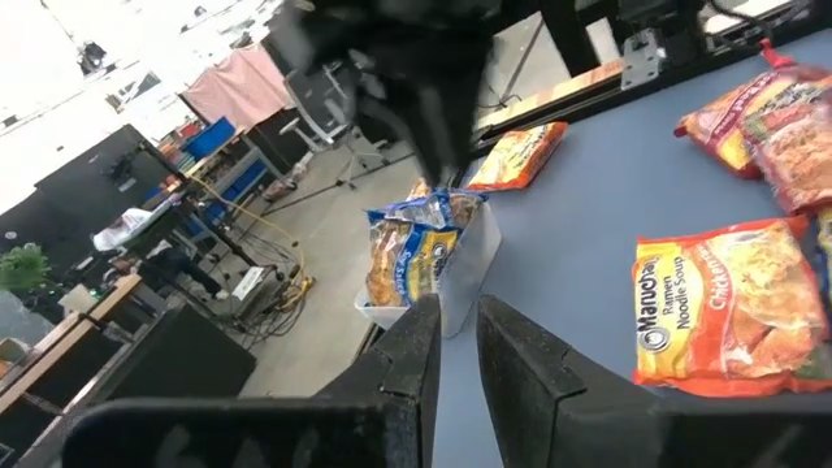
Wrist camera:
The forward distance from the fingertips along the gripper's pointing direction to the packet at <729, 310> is 5.8 inches.
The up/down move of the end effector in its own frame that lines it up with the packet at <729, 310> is 3.3 inches down.
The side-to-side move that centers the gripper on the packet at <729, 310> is 7.7 inches to the right.
